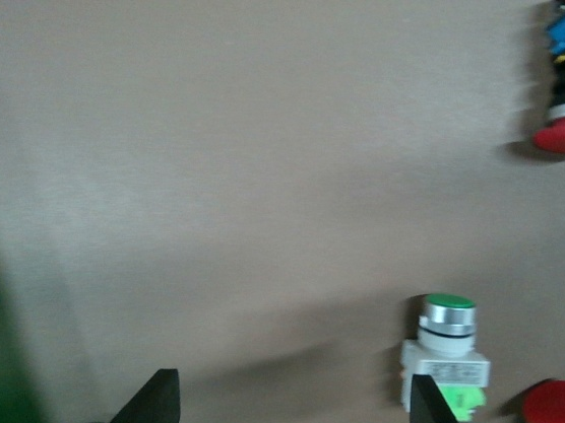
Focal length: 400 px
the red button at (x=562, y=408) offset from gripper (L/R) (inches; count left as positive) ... -5.6
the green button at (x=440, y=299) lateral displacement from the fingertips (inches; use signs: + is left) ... -2.8
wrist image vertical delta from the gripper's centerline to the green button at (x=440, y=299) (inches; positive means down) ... -1.3
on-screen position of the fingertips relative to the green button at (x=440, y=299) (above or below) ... below
